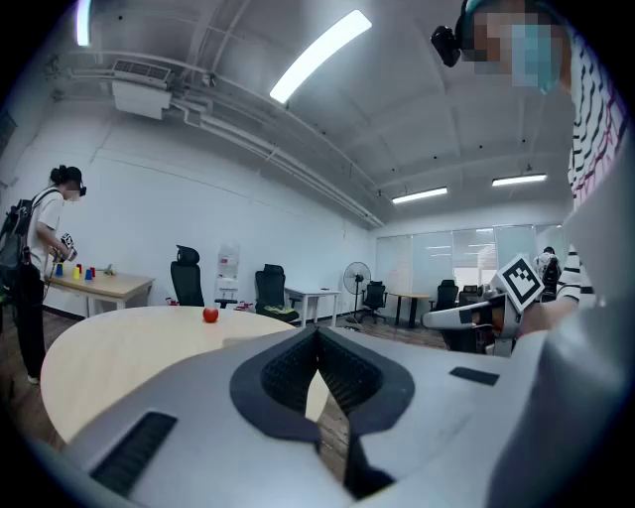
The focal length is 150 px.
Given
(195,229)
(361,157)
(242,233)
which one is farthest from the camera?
(361,157)

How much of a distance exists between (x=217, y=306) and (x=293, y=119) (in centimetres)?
340.1

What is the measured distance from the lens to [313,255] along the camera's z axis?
10.511 ft

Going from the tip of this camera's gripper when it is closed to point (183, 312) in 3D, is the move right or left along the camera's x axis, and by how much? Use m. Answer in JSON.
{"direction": "left", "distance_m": 0.777}

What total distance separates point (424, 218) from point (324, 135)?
352.3 centimetres

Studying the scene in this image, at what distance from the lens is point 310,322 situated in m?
3.025

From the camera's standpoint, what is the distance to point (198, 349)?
388 mm

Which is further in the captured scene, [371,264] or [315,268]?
[371,264]

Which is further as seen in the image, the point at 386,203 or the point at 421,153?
the point at 386,203

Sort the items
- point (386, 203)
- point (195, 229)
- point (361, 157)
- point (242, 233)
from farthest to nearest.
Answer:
point (386, 203) > point (361, 157) > point (242, 233) > point (195, 229)

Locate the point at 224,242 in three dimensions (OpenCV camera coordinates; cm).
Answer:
(-125.0, -15.5, 185.4)

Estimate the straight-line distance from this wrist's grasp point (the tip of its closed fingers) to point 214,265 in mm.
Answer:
2291

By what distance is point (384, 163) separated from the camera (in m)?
3.291

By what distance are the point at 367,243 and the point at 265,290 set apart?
382.3 cm

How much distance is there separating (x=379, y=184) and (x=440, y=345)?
4096mm

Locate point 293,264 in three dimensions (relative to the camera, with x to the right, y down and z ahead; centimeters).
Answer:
(-45.5, 20.0, 284.3)

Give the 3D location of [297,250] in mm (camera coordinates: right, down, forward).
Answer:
(-389, -68, 2924)

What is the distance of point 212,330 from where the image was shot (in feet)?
1.830

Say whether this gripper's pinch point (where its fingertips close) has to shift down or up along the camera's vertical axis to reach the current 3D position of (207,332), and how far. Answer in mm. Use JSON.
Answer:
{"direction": "down", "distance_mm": 290}

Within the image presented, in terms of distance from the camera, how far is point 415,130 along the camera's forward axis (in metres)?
2.172

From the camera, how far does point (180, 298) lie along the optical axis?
94.0cm

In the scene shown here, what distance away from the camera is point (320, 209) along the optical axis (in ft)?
11.408

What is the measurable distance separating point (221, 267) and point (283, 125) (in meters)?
2.668

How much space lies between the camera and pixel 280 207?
2.711 metres

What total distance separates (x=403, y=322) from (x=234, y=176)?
185.90 inches

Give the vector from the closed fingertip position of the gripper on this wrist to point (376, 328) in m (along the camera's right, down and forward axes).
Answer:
(1.265, 1.554, 2.796)
